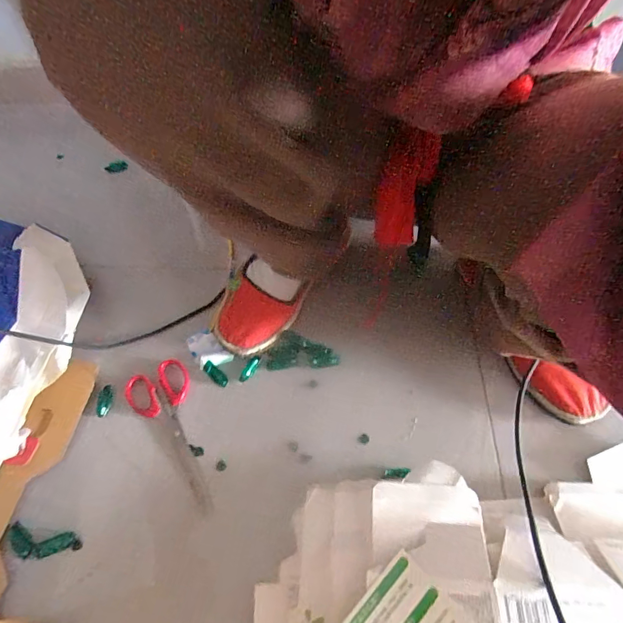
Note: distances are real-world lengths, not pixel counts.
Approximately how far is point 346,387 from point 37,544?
1.084ft

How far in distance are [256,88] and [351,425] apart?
34.9cm

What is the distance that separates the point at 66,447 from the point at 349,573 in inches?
12.34

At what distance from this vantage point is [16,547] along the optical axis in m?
0.364

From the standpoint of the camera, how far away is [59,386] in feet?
1.466

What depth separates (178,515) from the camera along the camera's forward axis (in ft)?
1.273

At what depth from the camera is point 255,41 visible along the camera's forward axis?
348 millimetres

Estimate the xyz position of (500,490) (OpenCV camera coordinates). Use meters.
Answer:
(0.185, 0.175, 0.387)

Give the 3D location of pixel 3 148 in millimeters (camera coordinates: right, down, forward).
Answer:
(-621, -329, 802)

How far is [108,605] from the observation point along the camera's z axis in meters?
0.344

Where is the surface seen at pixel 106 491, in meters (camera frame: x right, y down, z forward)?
(-0.204, 0.180, 0.396)

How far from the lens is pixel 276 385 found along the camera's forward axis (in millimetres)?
448

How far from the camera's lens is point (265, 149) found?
405 millimetres

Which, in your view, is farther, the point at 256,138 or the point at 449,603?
the point at 256,138

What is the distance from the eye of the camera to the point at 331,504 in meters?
0.364

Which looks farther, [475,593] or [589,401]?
[589,401]

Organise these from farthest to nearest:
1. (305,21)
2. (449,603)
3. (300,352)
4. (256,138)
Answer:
(300,352) > (256,138) > (305,21) > (449,603)

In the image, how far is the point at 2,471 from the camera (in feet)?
1.296

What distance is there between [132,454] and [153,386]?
0.073 meters

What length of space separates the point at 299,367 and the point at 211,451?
0.129 meters

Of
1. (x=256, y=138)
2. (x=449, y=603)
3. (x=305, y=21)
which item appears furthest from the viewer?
(x=256, y=138)

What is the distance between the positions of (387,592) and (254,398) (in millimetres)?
220

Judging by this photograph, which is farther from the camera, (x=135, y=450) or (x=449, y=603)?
(x=135, y=450)
